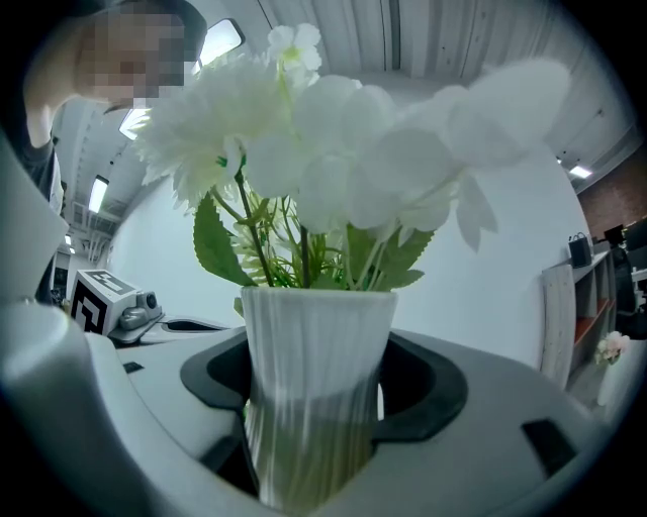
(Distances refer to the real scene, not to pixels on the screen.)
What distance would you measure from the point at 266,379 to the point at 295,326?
43 millimetres

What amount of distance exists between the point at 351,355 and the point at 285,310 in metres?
0.044

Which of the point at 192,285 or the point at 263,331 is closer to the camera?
the point at 263,331

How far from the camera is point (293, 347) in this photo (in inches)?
2.68

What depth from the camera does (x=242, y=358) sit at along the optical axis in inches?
2.89

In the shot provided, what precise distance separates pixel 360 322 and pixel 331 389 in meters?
0.043

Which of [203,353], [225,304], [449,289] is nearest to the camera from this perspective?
[203,353]

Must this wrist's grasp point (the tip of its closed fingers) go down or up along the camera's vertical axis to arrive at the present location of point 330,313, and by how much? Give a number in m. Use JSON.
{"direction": "up", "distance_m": 0.025}

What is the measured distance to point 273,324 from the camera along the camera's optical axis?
2.67 inches

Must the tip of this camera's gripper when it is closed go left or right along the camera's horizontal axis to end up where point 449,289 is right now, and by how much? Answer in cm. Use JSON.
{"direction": "right", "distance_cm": 22.8}

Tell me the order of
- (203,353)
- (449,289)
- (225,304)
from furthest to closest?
(225,304) > (449,289) > (203,353)

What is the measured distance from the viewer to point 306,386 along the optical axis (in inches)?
2.62

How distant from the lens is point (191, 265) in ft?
1.312

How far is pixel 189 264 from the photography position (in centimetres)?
40.5

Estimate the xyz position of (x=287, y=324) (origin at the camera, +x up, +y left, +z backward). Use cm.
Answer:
(-3.3, 1.7, -6.7)

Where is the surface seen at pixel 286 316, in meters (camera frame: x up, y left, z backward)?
(-0.029, 0.017, -0.067)

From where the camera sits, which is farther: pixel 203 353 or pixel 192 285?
pixel 192 285

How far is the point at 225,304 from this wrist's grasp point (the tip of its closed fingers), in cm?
33.6

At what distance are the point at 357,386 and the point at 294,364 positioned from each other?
4.2 centimetres

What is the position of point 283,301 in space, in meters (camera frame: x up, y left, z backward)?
(-0.021, 0.018, -0.067)

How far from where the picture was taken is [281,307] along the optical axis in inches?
2.63

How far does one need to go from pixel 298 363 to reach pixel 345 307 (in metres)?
0.038

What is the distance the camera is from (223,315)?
33.4 centimetres

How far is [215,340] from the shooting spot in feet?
0.229

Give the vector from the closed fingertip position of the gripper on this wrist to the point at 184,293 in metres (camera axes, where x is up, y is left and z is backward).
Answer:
(-0.077, 0.464, -0.299)

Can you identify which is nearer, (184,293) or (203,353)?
(203,353)
